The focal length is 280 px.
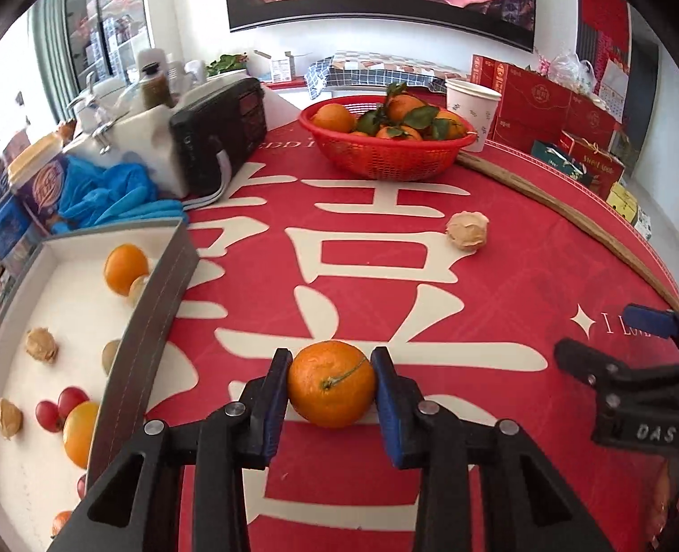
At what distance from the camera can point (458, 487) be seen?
0.044 metres

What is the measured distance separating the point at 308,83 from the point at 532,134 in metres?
1.184

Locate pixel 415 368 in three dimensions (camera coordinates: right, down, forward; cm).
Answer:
(3.7, 4.4, 12.4)

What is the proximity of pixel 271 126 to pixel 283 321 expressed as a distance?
0.313m

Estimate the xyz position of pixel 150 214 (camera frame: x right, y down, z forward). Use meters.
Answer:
(-0.150, -0.051, 0.179)

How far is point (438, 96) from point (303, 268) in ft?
4.614

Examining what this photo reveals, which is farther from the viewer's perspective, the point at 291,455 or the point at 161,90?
the point at 161,90

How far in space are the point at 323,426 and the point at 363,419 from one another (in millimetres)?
21

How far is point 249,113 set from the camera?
0.836ft

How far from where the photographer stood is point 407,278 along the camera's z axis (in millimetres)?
161

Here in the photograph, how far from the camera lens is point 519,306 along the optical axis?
14.5cm

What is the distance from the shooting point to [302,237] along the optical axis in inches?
7.33

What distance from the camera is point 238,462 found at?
0.191 feet

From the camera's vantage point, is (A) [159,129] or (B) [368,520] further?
(A) [159,129]

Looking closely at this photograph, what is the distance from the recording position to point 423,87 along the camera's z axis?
1122 millimetres

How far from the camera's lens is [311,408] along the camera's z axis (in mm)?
93

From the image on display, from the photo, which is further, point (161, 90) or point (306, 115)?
point (306, 115)

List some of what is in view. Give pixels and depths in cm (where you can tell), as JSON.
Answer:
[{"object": "stemmed mandarin", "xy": [332, 383], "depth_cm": 9.3}, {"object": "red tablecloth", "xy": [471, 286], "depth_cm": 15.6}, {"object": "walnut", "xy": [466, 230], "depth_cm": 16.3}, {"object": "white tray", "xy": [32, 452]}]
